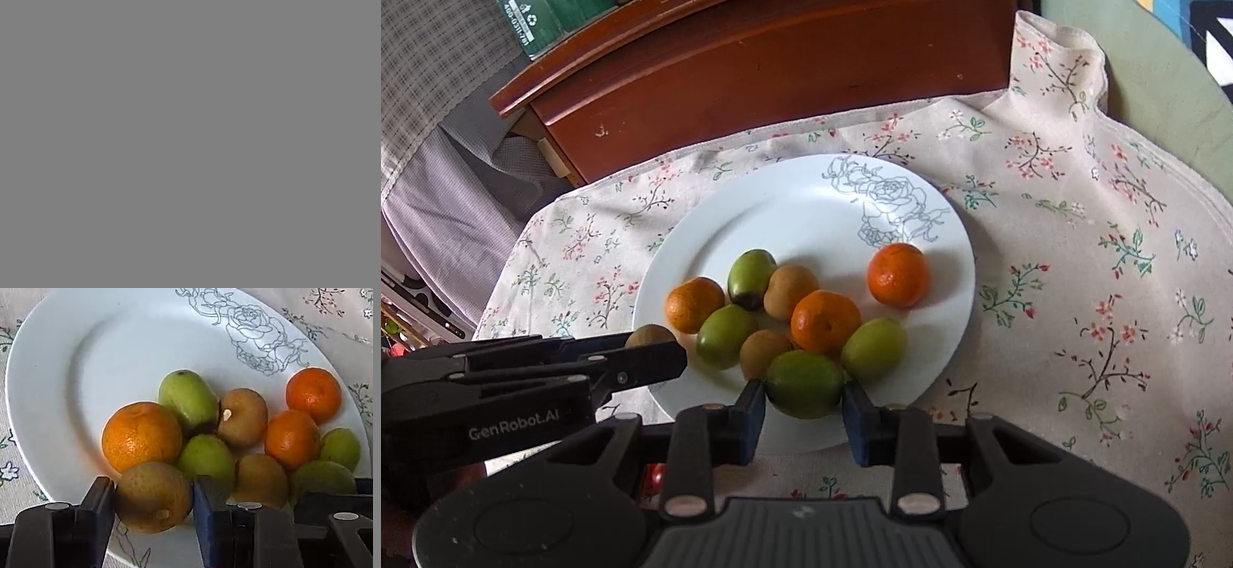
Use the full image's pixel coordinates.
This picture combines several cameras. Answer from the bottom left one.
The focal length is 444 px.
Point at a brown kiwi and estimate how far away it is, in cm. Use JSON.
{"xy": [154, 497], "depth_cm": 15.3}
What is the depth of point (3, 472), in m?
0.181
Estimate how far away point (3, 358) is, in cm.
21.6
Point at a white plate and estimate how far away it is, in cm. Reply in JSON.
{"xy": [62, 363], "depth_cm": 21.8}
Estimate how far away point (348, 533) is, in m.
0.088
